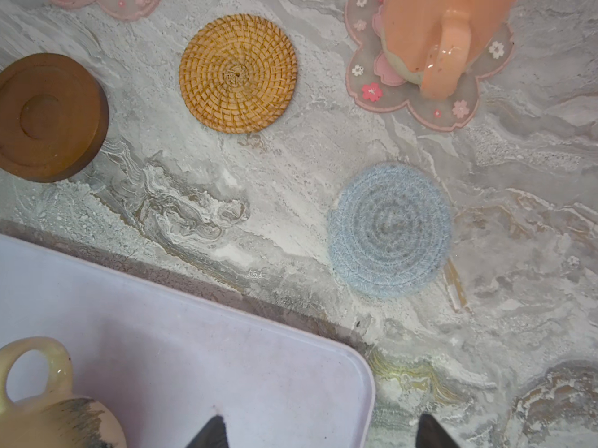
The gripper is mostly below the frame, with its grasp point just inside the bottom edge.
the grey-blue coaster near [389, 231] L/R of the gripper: right
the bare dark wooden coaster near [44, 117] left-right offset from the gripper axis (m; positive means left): +0.25
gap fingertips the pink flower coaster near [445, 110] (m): 0.27
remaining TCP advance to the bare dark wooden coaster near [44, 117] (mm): 233
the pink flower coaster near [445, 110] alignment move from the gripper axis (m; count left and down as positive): [-0.11, -0.08]
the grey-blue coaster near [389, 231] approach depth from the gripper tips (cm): 18
